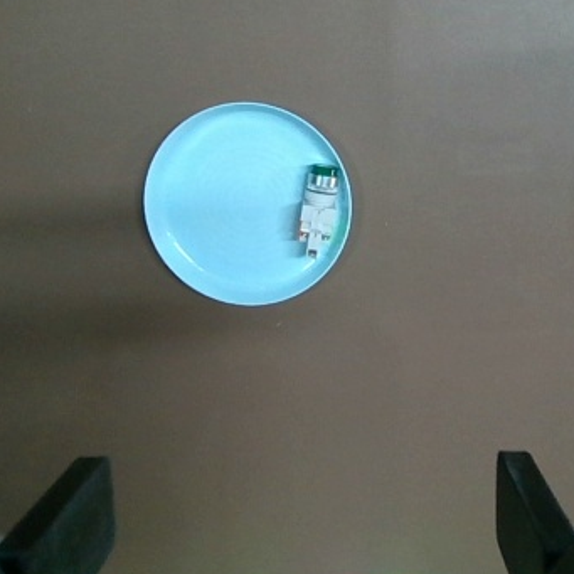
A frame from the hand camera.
Do you know how wide the light blue plate at 226,182 is? -> 185 millimetres.
What depth would a depth sensor at the camera report for the light blue plate at 226,182? -> 591 millimetres.
